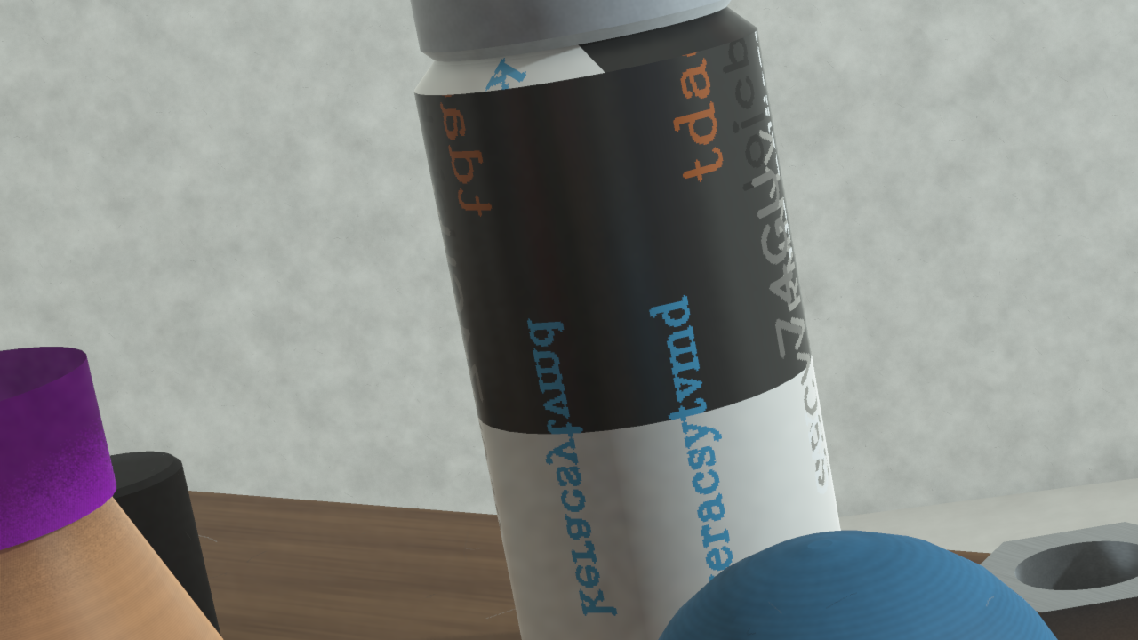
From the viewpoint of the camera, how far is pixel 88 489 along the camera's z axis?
8.37 inches

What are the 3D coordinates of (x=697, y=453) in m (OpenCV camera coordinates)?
(0.022, 0.023, 0.396)

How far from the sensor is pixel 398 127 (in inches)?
134.99

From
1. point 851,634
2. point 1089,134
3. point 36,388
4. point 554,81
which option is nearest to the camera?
point 36,388

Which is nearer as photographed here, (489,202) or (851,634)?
(851,634)

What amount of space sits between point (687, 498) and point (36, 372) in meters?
0.197

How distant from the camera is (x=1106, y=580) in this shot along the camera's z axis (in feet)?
1.343

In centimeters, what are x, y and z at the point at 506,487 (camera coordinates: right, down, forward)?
(-1.1, 3.0, 41.4)

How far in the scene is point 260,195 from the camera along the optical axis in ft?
11.428

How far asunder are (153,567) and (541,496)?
190mm

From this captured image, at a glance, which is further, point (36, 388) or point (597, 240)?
point (597, 240)

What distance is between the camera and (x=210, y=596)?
1.614 feet

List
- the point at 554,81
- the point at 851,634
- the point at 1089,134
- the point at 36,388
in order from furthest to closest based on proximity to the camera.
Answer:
the point at 1089,134 > the point at 554,81 > the point at 851,634 > the point at 36,388

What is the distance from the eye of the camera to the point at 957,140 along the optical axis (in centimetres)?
331.5

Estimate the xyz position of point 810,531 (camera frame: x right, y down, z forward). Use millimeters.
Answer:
(43, 38, 411)

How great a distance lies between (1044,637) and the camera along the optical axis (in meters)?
0.264

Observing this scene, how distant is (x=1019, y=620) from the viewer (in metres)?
0.263

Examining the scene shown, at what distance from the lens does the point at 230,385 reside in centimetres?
356.0

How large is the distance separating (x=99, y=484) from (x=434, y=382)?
330.2cm

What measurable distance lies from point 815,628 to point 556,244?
146 millimetres

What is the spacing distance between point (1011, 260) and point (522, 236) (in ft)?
9.918

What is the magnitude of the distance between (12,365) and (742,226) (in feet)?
0.642
